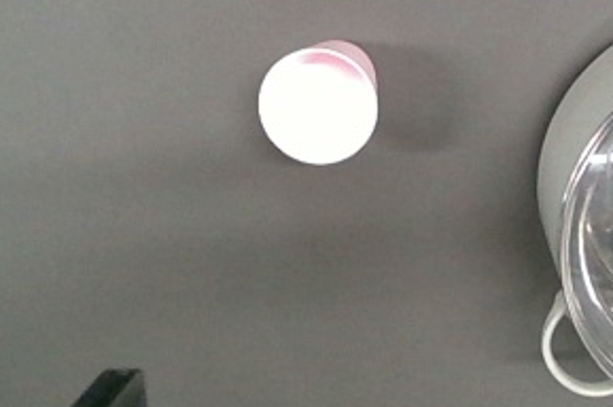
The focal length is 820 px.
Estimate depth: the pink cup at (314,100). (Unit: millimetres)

about 527 millimetres

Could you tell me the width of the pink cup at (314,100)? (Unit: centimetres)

about 7.8 centimetres

